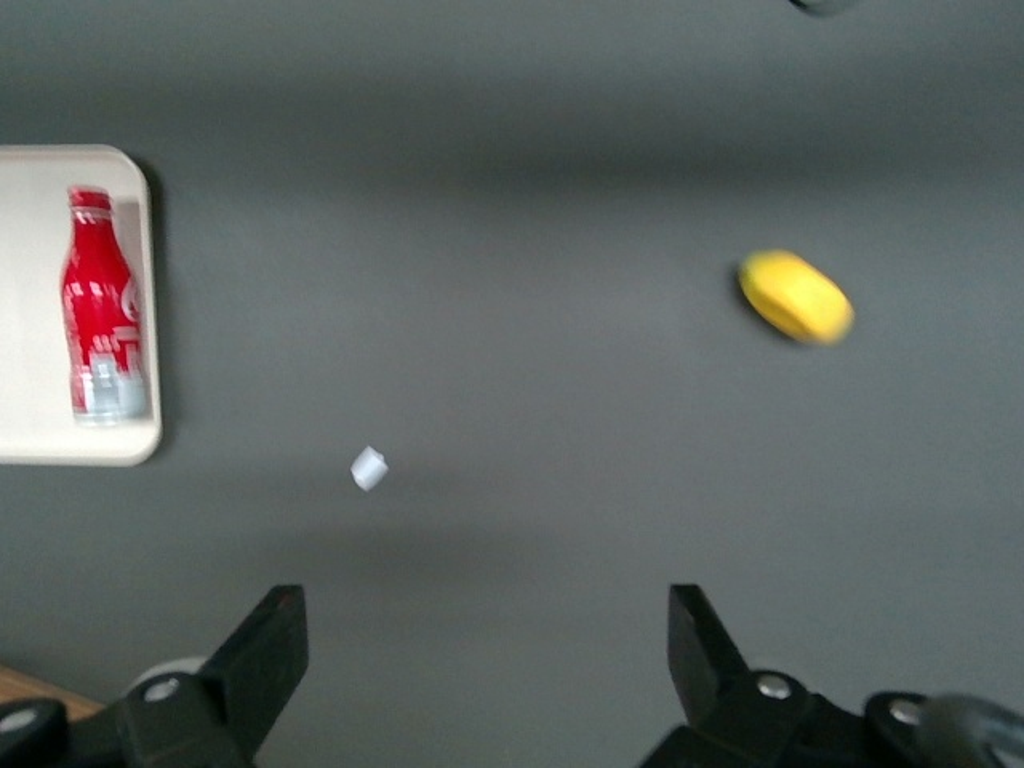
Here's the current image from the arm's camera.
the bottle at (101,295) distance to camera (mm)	516
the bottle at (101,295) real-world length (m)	0.201
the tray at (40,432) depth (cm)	55.3
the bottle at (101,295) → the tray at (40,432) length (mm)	149
